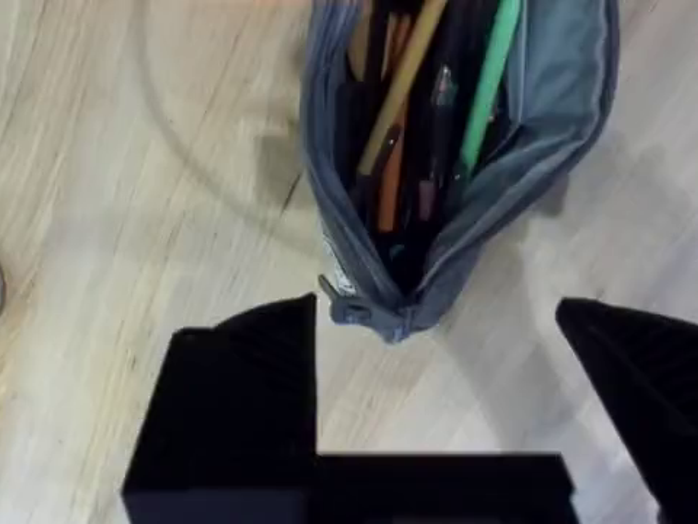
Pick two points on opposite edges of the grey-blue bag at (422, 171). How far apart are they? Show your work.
Physical size: about 11.5 cm
Edge pixels: (307, 171), (564, 171)
Size in pixels = 564 - 307 = 257 px
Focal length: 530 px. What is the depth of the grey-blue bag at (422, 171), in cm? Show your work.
Depth = focal length * physical size / size in pixels = 530 * 11.5 / 257 = 23.7 cm
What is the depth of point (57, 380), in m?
0.40
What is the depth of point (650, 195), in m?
0.32
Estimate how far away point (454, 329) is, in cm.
36.3
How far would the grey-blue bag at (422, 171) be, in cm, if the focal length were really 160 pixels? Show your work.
Depth = focal length * physical size / size in pixels = 160 * 11.5 / 257 = 7.2 cm
